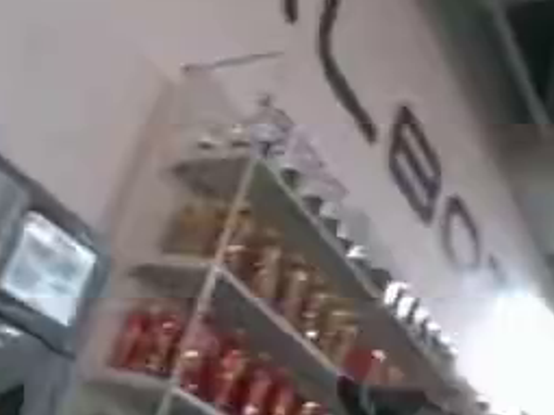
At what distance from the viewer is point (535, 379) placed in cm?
359.8

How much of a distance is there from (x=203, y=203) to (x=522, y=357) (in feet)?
7.90

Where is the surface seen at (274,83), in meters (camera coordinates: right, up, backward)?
(-0.013, 0.330, -1.928)

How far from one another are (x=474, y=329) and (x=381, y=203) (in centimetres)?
93.0

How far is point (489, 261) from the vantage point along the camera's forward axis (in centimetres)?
314.1

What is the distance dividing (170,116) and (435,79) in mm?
1394

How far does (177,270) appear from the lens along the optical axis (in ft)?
4.55

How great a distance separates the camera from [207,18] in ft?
5.60

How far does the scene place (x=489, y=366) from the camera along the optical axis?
3164mm

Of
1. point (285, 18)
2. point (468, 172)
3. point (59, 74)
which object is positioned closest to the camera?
point (59, 74)

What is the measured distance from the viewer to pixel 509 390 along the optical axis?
334.9 centimetres

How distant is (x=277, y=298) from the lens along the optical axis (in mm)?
1631

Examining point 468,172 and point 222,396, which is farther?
point 468,172

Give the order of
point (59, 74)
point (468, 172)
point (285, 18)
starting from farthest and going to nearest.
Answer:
1. point (468, 172)
2. point (285, 18)
3. point (59, 74)

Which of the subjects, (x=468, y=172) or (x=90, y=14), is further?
(x=468, y=172)

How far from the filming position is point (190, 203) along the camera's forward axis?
154.6 cm

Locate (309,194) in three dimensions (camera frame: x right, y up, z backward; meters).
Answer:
(0.066, 0.029, -1.632)

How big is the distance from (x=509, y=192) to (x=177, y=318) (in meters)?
2.22

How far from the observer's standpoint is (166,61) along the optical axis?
1.59 m

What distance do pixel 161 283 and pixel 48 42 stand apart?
52.8 cm

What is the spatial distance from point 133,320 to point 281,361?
0.45 metres

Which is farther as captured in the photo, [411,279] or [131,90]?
[411,279]

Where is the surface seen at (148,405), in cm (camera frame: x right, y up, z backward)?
(-24.1, -36.9, -130.0)
